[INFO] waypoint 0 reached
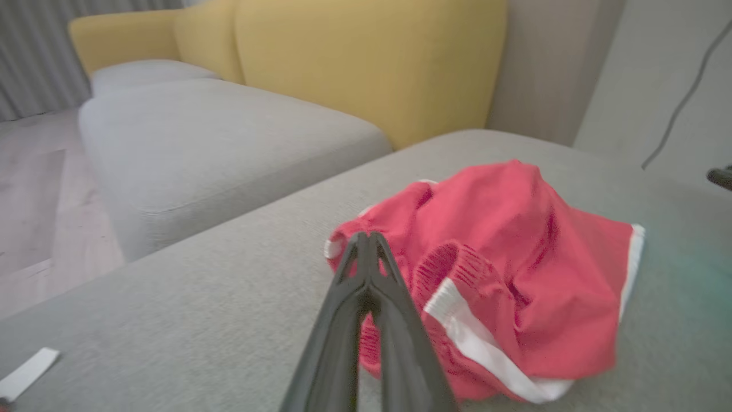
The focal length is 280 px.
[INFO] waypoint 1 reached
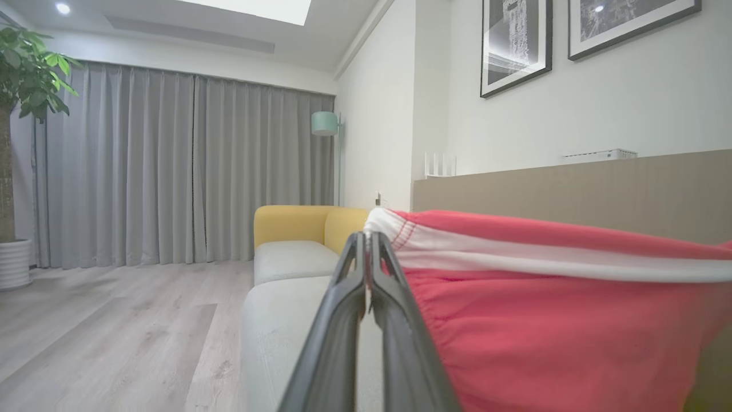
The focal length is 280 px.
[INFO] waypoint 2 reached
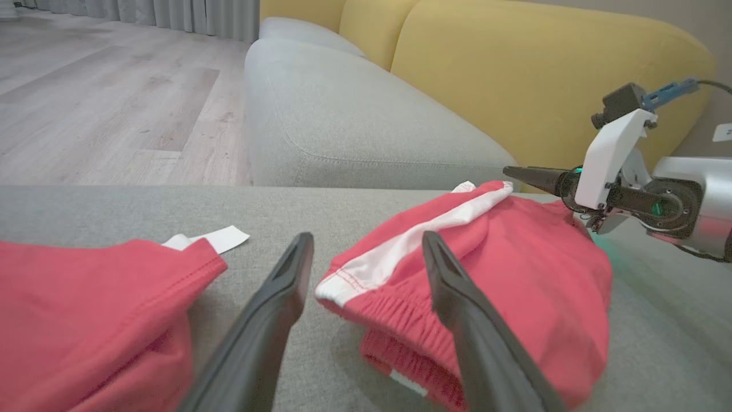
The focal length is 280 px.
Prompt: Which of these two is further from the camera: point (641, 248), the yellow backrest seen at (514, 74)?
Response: the yellow backrest seen at (514, 74)

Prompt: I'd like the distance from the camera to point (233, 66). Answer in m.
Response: 1.943 metres

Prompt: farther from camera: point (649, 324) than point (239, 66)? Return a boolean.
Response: false

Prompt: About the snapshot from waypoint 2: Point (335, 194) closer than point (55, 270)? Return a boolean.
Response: false

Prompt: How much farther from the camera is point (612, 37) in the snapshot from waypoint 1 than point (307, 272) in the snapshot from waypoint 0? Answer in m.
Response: 0.734 metres

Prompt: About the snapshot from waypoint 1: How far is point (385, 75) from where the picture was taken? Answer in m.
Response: 2.137 metres

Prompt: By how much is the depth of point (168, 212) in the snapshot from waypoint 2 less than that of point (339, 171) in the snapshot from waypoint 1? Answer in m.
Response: 2.810 metres

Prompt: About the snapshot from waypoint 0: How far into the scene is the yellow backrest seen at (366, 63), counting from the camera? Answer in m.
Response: 0.696 metres

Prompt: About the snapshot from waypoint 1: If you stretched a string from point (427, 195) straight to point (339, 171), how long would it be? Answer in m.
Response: 1.569 metres

